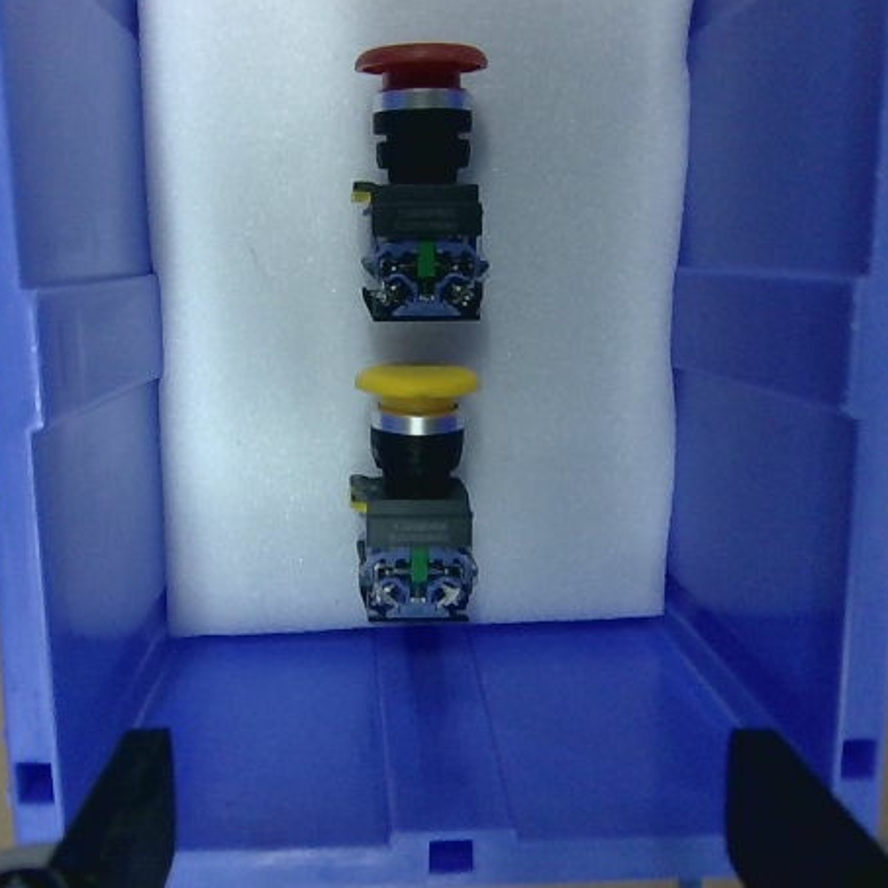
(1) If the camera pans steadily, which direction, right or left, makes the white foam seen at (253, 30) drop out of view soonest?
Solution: right
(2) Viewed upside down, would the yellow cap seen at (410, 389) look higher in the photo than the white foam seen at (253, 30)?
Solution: yes
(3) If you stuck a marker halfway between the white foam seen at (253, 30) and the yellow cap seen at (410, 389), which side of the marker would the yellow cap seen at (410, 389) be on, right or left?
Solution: right
